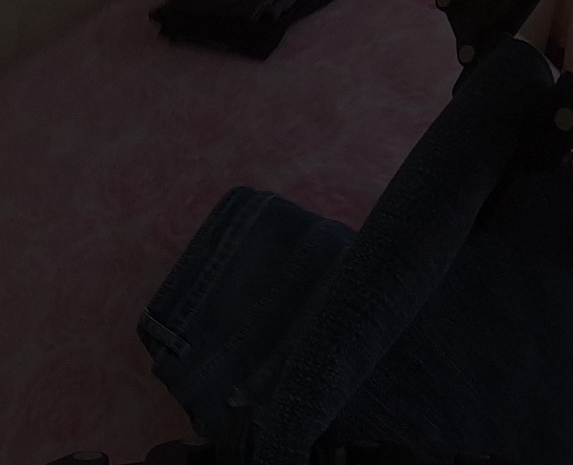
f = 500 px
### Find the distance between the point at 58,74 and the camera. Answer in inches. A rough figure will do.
about 31 inches

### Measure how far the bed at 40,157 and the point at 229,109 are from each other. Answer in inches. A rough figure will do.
about 12 inches

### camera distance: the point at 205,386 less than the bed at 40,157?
yes

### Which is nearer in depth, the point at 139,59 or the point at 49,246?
the point at 49,246

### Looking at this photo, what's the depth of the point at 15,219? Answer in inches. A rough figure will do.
about 25 inches

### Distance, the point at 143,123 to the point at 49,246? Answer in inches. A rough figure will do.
about 8 inches

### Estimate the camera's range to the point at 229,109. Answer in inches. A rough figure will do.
about 23 inches

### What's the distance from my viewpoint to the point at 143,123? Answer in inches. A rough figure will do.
about 25 inches

